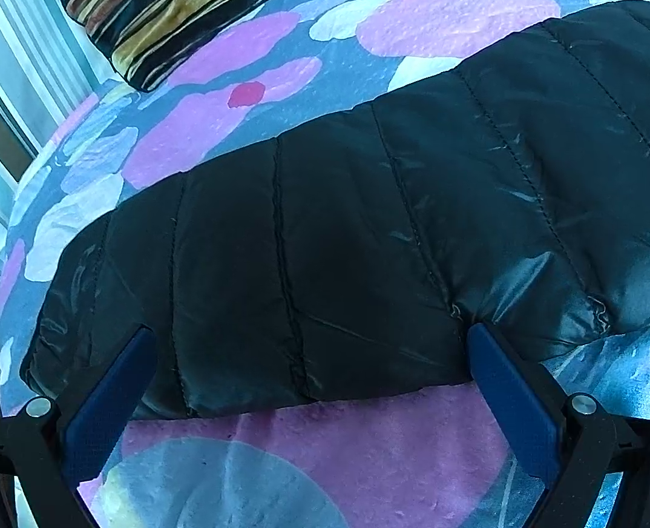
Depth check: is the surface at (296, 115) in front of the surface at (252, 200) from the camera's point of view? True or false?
false
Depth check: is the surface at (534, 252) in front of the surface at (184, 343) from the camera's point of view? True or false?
true
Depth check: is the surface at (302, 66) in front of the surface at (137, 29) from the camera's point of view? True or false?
true
